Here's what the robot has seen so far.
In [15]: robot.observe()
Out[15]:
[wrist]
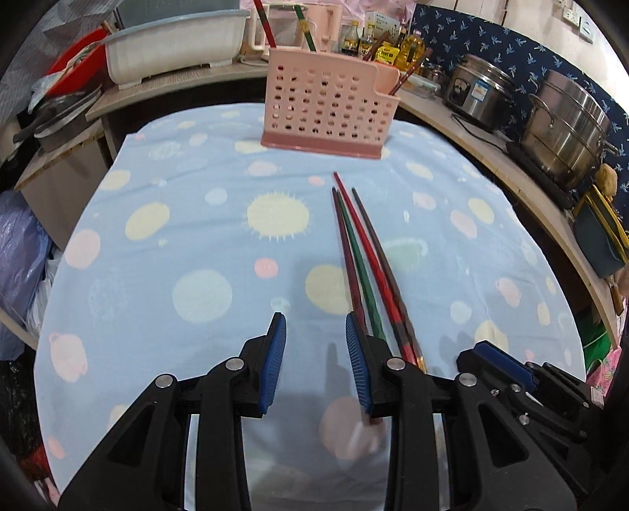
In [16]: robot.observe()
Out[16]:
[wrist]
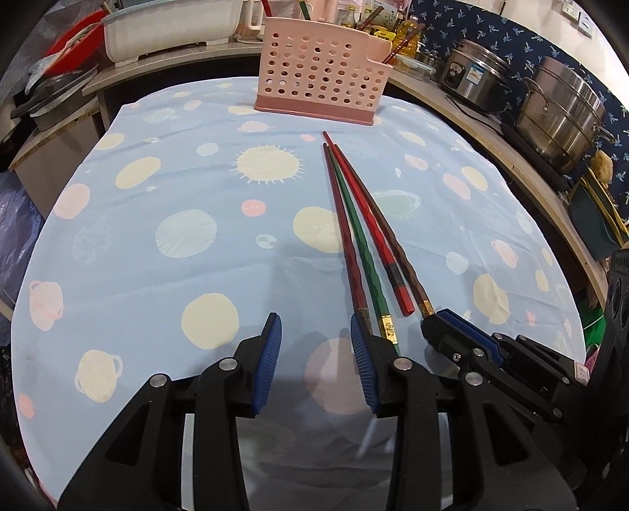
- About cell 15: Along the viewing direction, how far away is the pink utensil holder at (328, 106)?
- 27.3cm or so.
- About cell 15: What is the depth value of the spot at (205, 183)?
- Its depth is about 24.6cm.
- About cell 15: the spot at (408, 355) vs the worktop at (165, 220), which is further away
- The worktop at (165, 220).
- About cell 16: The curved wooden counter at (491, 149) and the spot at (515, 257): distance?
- Just about 33.8cm.
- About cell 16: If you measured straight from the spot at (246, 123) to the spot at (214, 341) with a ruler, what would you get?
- Straight line: 25.9cm.
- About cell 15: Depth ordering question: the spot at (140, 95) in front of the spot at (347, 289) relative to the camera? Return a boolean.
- False
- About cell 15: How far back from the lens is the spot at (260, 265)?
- 19.3cm from the camera.
